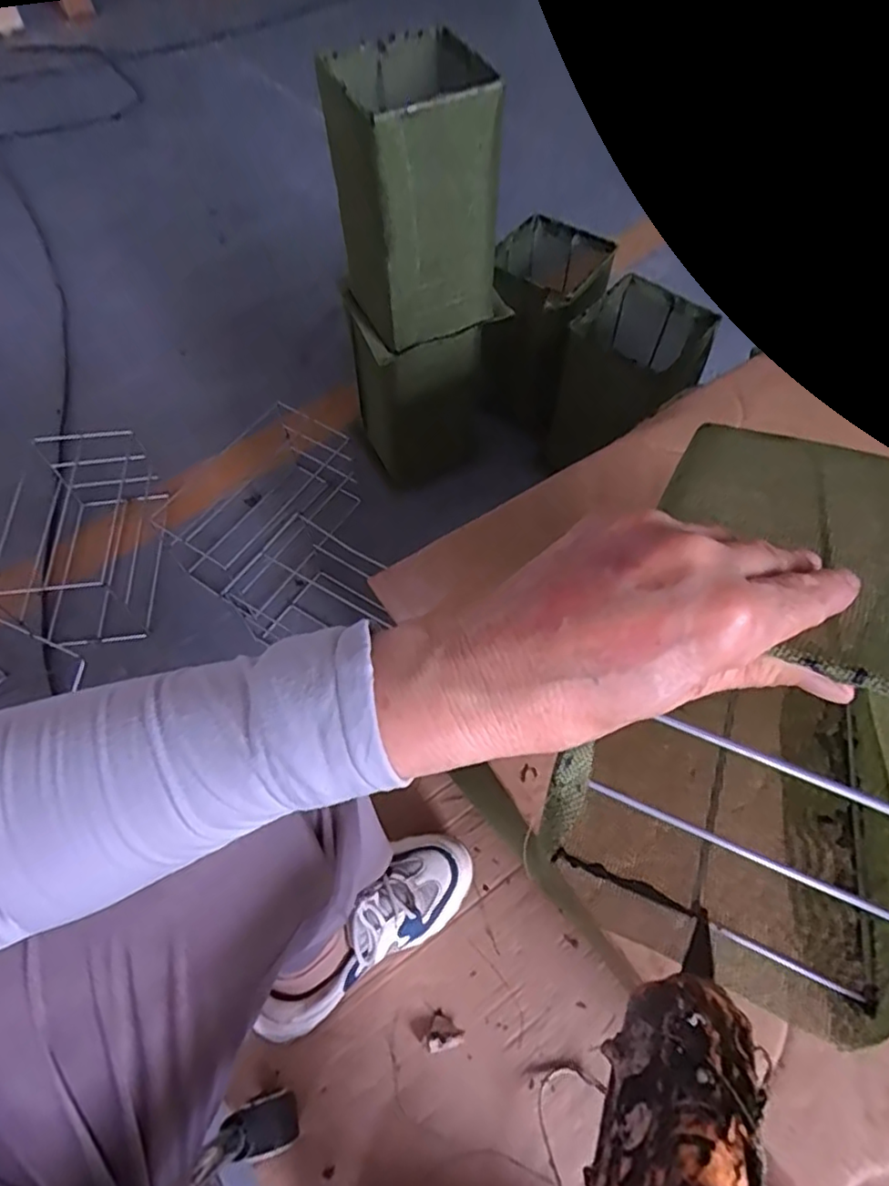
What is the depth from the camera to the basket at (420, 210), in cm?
70.9
